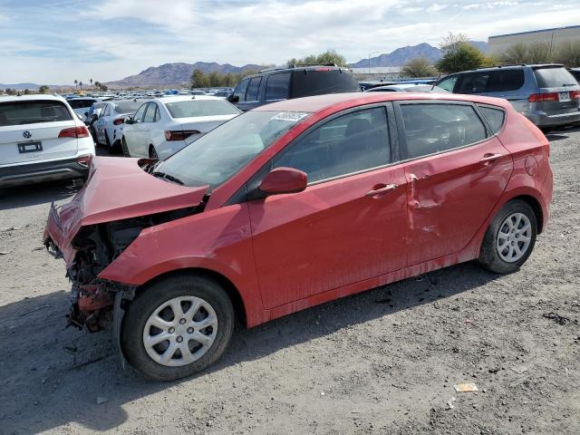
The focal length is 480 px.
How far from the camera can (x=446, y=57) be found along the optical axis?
50.7 m

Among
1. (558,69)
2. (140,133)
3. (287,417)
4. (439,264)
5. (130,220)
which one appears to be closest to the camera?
(287,417)

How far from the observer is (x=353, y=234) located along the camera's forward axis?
349cm

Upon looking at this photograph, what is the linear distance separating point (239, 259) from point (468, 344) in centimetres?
172

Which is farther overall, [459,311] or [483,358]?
[459,311]

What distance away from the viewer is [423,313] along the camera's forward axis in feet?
12.7

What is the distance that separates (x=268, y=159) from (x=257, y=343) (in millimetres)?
1342

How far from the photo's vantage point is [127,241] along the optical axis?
322 centimetres

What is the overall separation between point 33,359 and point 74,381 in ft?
1.64

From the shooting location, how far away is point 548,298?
3967 millimetres

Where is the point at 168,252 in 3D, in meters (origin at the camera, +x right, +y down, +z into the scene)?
(-0.74, 0.21, 2.91)

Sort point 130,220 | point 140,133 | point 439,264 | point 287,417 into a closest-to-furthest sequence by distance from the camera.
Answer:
1. point 287,417
2. point 130,220
3. point 439,264
4. point 140,133

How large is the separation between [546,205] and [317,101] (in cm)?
236

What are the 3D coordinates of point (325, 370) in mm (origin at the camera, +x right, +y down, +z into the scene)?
(235, 1003, 3170)

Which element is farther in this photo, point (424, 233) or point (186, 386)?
point (424, 233)

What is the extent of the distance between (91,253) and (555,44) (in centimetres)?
5724

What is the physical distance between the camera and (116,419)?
2.81m

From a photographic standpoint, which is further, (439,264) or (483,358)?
(439,264)

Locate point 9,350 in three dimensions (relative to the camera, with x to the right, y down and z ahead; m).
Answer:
(-2.08, 0.98, 3.57)

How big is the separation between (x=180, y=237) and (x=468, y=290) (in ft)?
8.51

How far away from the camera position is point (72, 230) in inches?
123

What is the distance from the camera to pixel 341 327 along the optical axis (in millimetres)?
3689

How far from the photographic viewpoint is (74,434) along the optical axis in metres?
2.70
